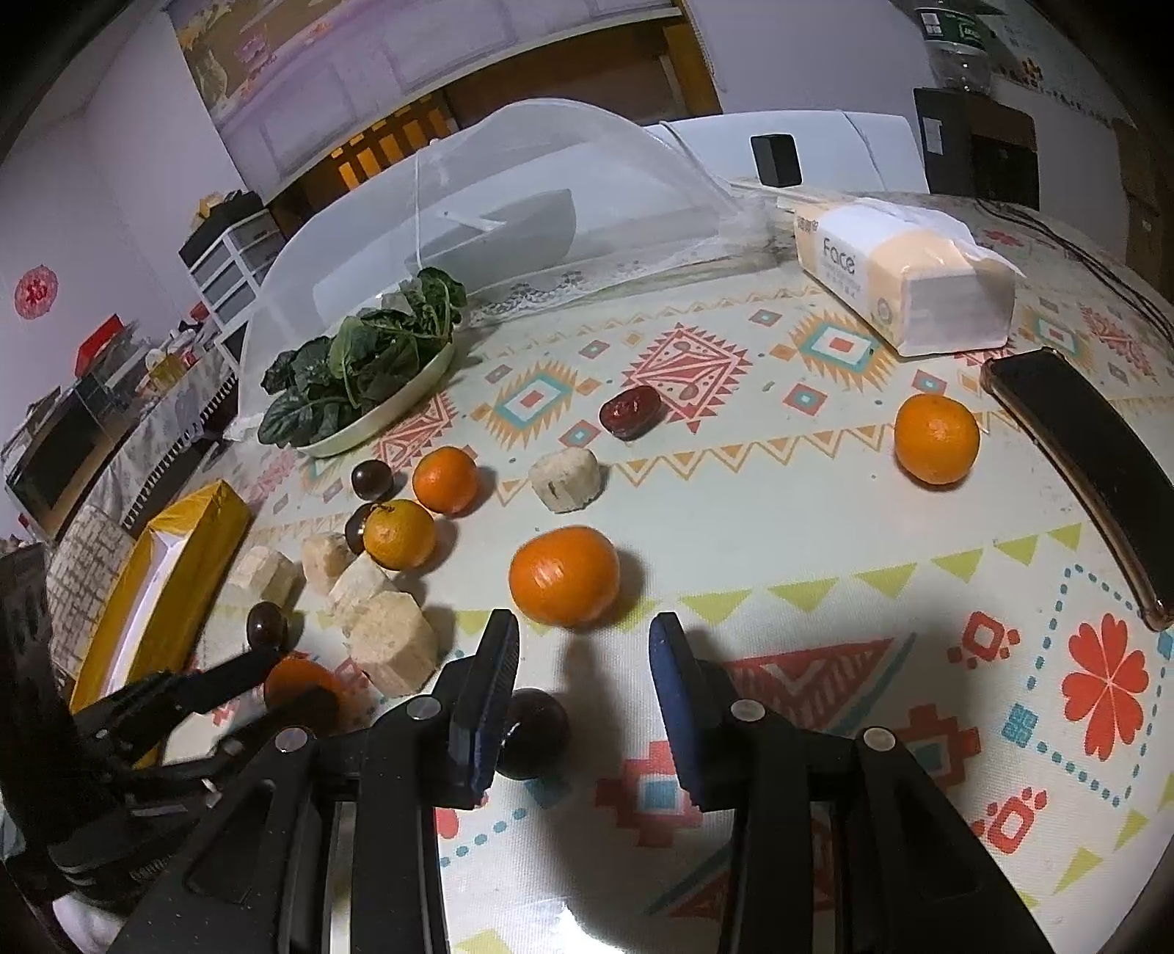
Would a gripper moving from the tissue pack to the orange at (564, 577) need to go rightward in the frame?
no
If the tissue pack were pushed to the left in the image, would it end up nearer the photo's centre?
yes
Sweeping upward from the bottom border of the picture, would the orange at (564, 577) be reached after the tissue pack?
no
